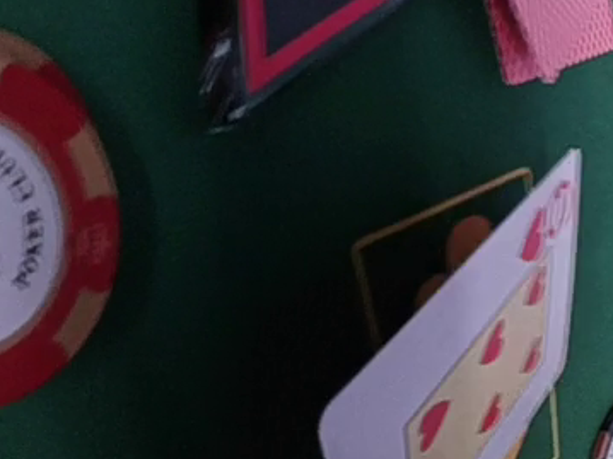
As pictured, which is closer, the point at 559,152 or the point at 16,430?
the point at 16,430

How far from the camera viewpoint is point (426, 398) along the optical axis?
84 millimetres

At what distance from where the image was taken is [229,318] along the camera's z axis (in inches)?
3.59

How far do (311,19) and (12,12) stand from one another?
4.3 cm

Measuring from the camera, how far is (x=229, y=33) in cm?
7.8

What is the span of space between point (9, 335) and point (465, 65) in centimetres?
9.9

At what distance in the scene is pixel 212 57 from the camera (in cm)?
8.3

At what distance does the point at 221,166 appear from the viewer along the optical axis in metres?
0.09

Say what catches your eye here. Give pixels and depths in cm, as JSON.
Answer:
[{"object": "face-up heart card", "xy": [468, 386], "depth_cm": 9.4}]

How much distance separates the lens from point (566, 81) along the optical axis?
0.460 feet

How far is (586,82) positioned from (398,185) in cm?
7.8

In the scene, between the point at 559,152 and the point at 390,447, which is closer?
the point at 390,447

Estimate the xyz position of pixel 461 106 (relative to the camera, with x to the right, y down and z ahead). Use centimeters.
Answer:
(3.2, -2.6, 11.8)

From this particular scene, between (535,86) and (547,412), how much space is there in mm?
88

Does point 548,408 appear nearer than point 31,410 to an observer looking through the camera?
No

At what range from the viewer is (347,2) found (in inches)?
3.41

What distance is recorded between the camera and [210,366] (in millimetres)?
90

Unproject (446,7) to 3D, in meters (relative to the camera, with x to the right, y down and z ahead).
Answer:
(0.028, -0.046, 0.113)
